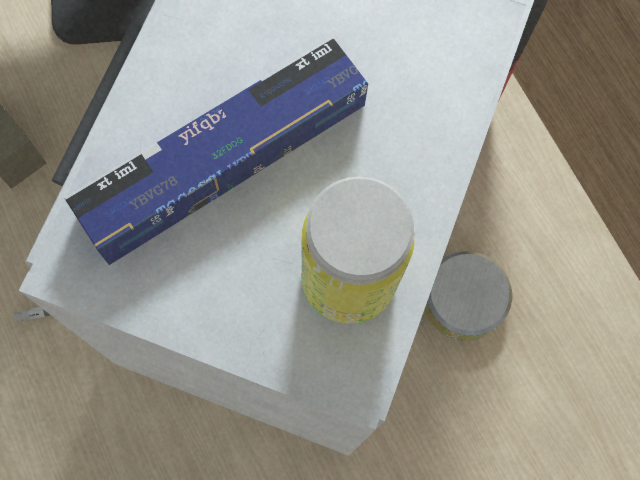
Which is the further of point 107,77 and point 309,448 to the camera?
point 309,448

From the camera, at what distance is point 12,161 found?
882 mm

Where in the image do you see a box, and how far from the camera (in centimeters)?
(218, 150), 56.7 centimeters

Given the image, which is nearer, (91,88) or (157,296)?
(157,296)

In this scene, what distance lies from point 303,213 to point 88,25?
49.6 centimetres

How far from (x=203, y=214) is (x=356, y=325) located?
0.412 ft

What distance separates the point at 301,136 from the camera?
59.2 centimetres

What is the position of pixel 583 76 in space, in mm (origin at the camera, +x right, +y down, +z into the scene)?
(448, -278, 1511)

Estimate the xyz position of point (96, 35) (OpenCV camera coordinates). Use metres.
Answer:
(-0.243, -0.222, 0.966)

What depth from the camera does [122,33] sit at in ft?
3.173

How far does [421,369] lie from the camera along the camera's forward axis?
2.887ft

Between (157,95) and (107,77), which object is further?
(107,77)

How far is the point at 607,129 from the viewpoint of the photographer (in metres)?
1.514

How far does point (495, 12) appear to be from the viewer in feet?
2.100

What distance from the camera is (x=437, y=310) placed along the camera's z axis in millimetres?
861

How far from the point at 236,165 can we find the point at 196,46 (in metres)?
0.114

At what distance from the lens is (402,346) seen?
0.569 m

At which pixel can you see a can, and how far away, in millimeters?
[469, 296], 866 millimeters

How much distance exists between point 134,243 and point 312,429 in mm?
245
